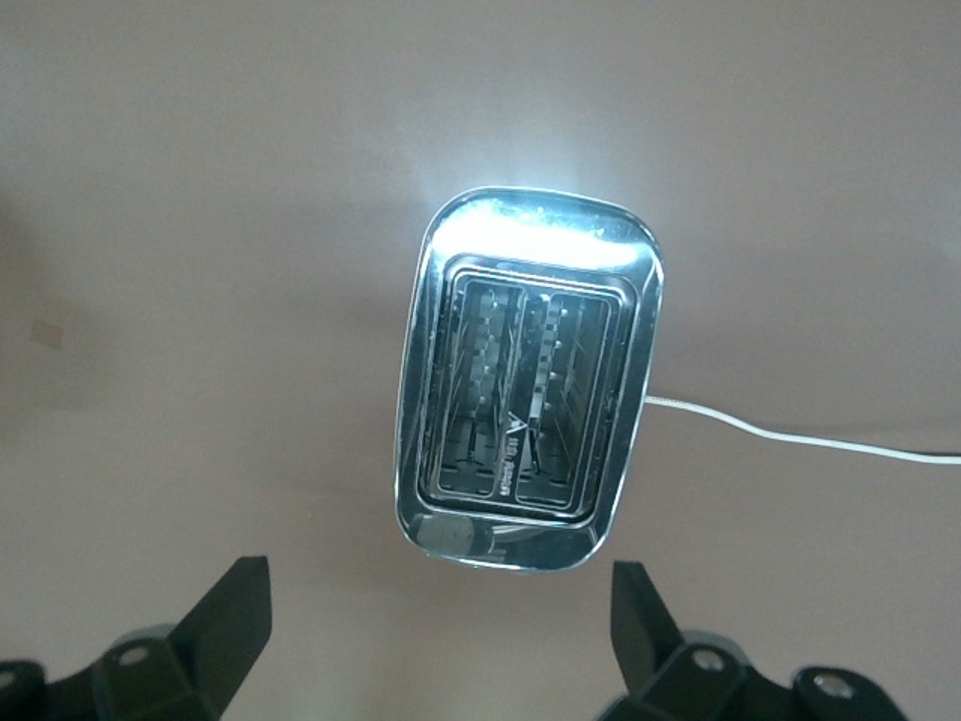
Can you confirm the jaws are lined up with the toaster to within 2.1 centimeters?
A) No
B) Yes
A
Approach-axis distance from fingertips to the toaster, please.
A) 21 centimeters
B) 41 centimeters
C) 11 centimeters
A
